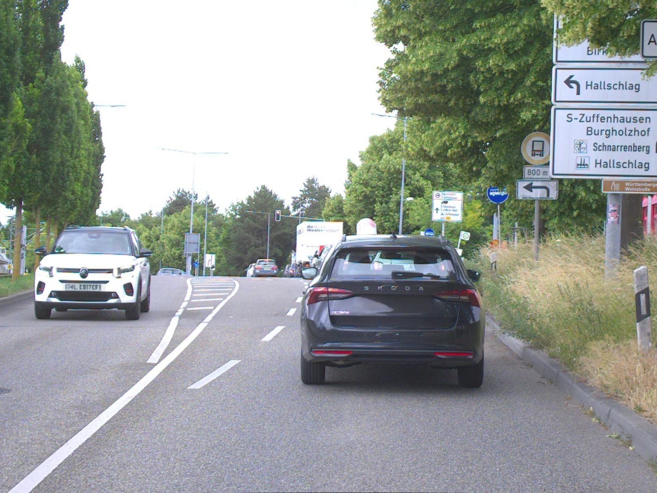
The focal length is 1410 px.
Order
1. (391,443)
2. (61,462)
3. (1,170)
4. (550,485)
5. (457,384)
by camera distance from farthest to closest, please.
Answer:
(1,170) > (457,384) > (391,443) > (61,462) > (550,485)

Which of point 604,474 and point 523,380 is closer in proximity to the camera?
point 604,474

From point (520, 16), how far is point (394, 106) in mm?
4961

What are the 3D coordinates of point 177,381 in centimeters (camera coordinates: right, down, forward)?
(-149, 132, 1390)

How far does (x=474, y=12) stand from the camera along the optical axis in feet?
83.1

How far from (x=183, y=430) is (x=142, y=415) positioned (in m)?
0.86

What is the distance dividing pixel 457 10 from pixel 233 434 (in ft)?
61.8

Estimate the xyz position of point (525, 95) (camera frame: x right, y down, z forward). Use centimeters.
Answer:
(357, -271, 2546)

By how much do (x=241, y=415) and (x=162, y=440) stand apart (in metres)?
1.53

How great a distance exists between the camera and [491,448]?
992 centimetres

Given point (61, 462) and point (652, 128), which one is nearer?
point (61, 462)

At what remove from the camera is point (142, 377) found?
46.9 ft

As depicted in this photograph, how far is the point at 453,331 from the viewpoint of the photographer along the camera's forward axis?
40.3ft

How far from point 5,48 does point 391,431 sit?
17.5m

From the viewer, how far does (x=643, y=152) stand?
21.2 meters

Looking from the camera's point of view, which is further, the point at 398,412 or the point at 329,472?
the point at 398,412

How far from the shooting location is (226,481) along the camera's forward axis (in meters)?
8.52

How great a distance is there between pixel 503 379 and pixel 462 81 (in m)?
10.5

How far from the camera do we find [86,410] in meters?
11.8

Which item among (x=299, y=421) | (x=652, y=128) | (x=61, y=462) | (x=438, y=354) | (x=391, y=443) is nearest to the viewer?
(x=61, y=462)

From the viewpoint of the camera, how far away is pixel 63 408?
1180cm

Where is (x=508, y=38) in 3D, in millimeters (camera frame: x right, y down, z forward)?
(3003, -3448, 23463)

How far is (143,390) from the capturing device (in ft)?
43.0
